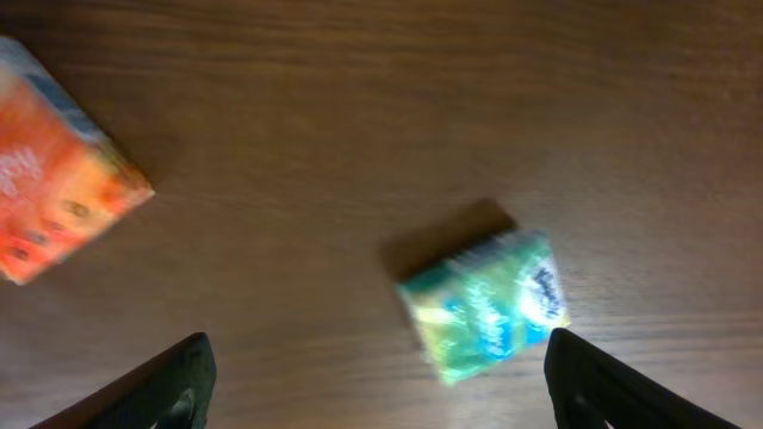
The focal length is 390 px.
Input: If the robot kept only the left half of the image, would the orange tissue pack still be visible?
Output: yes
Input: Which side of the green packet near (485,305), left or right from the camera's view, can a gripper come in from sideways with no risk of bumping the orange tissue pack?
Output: right
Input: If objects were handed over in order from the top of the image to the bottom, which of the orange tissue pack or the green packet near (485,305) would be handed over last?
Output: the green packet
